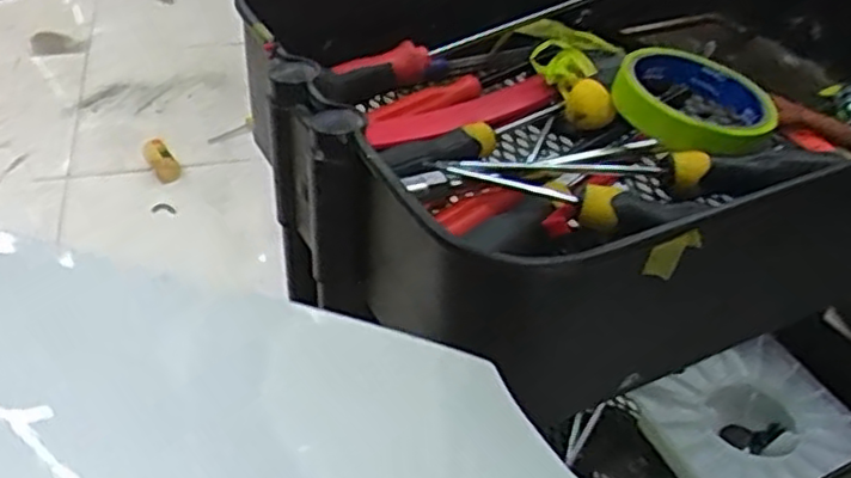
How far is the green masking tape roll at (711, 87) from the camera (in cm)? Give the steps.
Edge pixels: (617, 70), (769, 136)
Actual size ~ 9.2 cm
Size in pixels = sqrt((769 - 617)**2 + (136 - 70)**2) = 166 px
Focal length ~ 810 px
Distance = focal length * actual size / size in pixels = 810 * 9.2 / 166 = 44.9 cm
